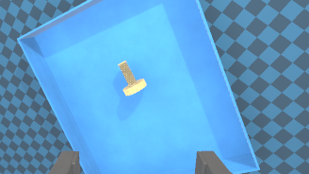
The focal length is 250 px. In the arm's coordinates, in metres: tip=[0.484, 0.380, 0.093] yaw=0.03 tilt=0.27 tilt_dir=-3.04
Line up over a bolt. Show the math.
Bolt: at (131, 79)
Spot straight below the gripper: (162, 92)
Offset right in the image ≈ -0.035 m
Offset up in the image ≈ 0.020 m
Image right, in the arm's axes = (cos(yaw), sin(yaw)) = (cos(0.03), sin(0.03)) = (1.000, 0.030)
Image up, in the arm's axes = (-sin(yaw), cos(yaw)) = (-0.030, 1.000)
Move = offset right × image right + offset up × image up = -0.035 × (1.000, 0.030) + 0.020 × (-0.030, 1.000) = (-0.036, 0.019) m
New position = tip + move = (0.484, 0.380) + (-0.036, 0.019) = (0.448, 0.399) m
Distance to move = √((-0.036)² + 0.019²) = 0.041 m
Already lined up (within 0.02 m)? 0.041 ≥ 0.02, so no
